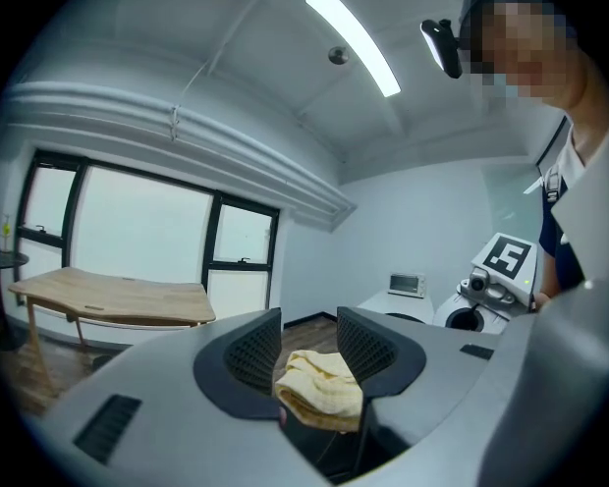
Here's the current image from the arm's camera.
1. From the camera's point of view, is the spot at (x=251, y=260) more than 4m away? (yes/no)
No.
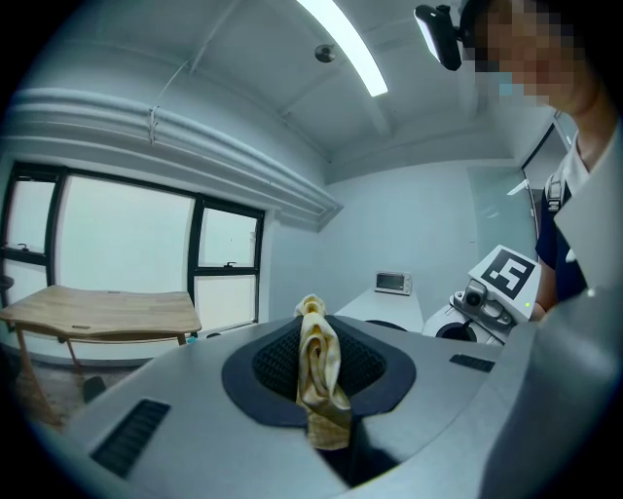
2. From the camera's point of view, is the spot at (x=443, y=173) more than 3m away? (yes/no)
No.
